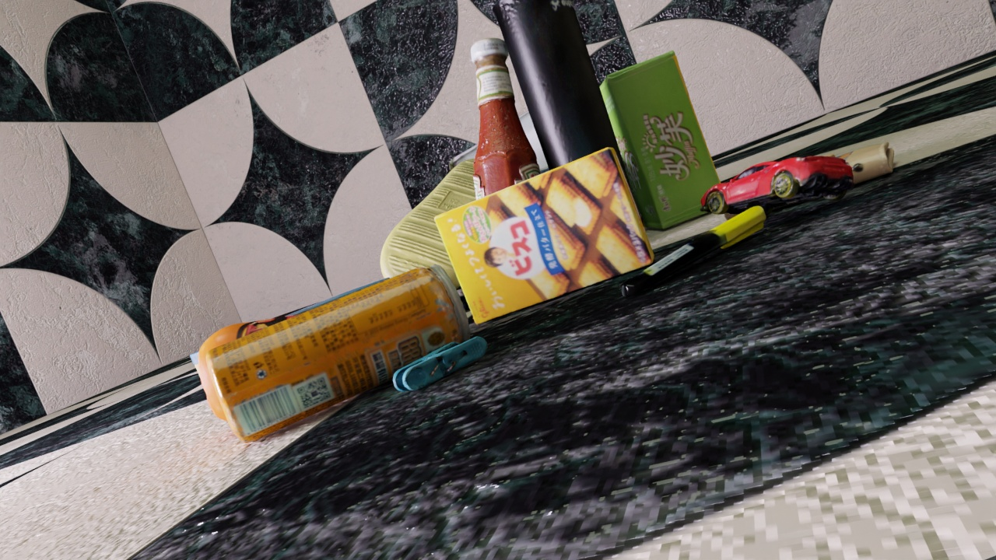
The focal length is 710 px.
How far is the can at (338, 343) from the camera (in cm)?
42.7
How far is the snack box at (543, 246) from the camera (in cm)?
52.1
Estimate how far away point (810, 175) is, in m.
0.531
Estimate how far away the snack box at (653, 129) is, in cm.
76.8
